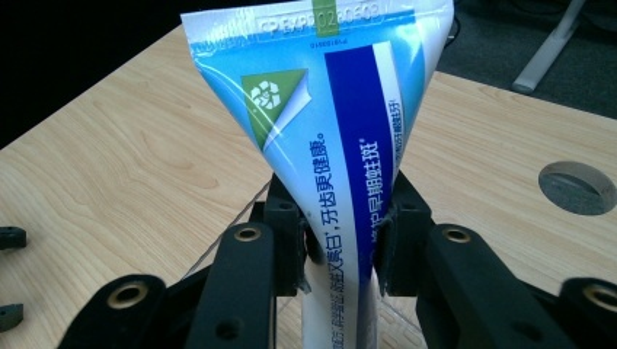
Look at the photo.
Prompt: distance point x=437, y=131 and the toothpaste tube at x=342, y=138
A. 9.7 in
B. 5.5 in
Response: A

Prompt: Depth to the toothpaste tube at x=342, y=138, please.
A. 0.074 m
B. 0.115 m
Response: A

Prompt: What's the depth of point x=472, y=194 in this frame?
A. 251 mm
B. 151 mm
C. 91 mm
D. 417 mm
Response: A

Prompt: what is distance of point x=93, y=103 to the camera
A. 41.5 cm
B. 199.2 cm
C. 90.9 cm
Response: A

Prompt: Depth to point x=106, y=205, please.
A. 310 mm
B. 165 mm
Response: A

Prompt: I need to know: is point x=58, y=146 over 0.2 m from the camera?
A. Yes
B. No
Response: A

